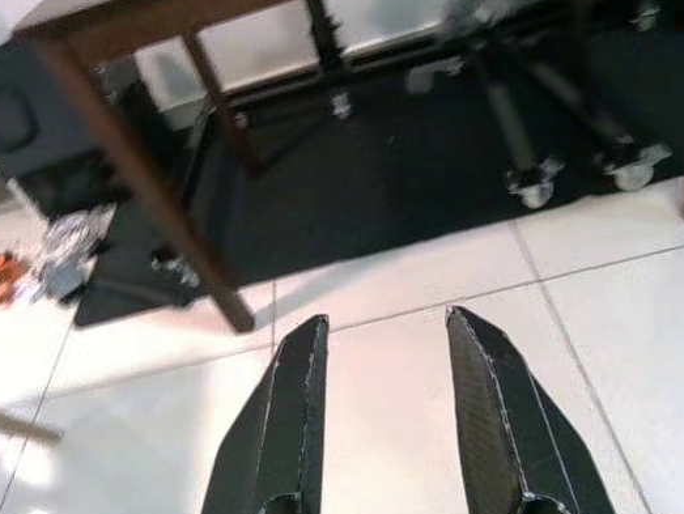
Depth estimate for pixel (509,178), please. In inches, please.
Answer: 41.3
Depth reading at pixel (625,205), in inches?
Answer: 41.0
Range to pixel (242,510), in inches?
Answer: 2.6
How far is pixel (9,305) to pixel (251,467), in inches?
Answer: 63.3
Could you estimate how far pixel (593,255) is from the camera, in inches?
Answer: 38.4
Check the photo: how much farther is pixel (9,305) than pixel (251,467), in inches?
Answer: 52.9
